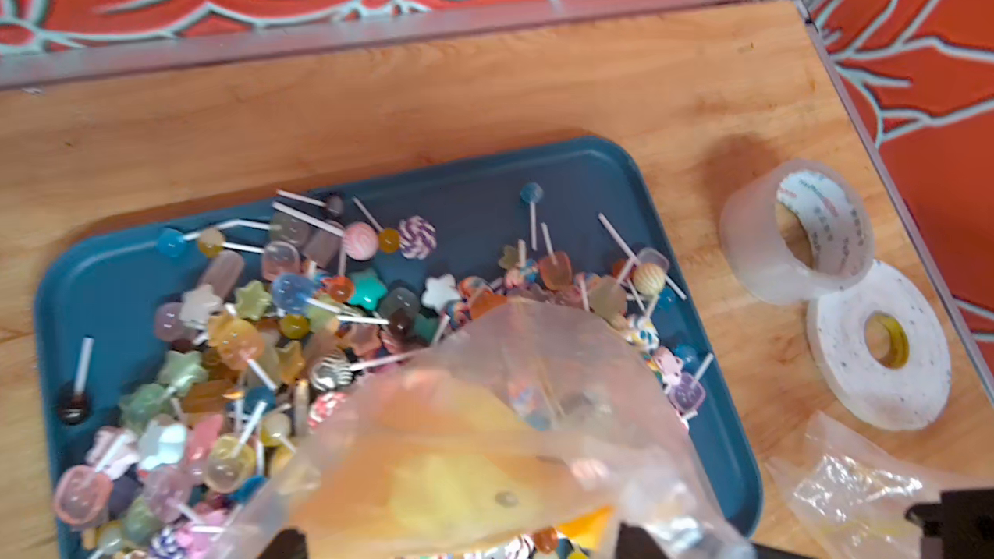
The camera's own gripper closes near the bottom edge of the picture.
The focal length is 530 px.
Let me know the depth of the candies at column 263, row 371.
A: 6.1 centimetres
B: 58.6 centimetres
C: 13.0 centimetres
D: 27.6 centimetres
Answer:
D
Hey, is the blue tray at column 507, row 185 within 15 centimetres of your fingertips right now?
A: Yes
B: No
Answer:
B
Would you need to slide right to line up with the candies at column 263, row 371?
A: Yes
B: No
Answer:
B
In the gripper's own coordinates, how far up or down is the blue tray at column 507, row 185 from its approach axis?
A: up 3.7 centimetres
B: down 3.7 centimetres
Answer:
B
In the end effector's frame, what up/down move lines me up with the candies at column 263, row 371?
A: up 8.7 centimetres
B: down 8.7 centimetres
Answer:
B
